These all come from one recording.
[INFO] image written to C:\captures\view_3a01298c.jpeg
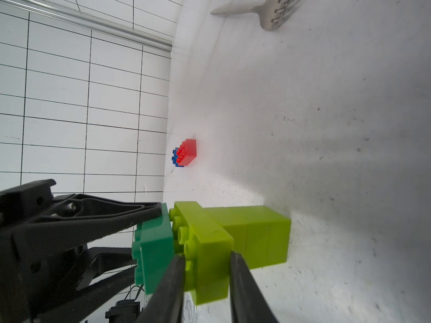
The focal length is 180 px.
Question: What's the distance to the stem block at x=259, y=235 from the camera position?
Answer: About 12.6 cm

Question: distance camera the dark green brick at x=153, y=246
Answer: About 10.4 cm

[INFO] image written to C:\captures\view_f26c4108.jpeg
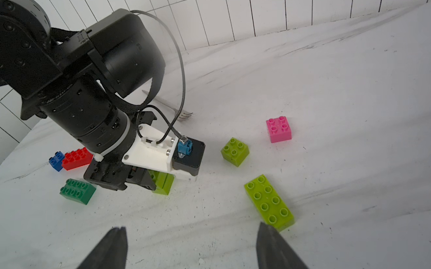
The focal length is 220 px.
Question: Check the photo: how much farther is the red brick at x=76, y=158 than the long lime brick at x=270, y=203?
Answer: About 15.1 cm

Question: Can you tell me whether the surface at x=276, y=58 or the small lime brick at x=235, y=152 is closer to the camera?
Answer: The small lime brick at x=235, y=152

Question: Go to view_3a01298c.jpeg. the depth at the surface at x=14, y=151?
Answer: About 51.4 cm

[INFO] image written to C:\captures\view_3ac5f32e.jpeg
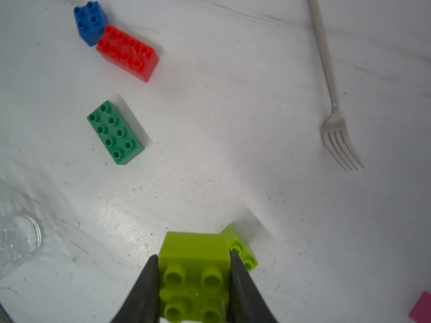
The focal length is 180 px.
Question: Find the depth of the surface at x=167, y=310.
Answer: About 7.8 cm

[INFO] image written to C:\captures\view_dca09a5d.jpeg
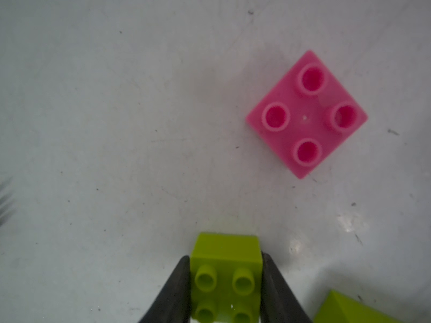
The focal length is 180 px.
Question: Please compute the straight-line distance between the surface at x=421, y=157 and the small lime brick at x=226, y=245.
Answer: About 9.7 cm

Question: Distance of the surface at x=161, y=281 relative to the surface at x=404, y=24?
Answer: About 16.6 cm

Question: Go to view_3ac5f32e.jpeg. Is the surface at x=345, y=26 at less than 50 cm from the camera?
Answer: Yes

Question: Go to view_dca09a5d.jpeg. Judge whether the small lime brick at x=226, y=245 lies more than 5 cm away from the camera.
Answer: Yes

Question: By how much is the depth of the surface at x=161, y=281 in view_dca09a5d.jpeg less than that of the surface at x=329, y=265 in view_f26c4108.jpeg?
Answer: 15.6 cm

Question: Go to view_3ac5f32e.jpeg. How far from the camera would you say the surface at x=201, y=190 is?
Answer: About 21.3 cm

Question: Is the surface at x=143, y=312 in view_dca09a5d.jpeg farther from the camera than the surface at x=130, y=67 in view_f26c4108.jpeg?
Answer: No

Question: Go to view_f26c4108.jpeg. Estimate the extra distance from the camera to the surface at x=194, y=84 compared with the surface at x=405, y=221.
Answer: About 26.3 cm

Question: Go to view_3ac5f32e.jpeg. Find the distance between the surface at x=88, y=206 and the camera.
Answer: About 20.3 cm

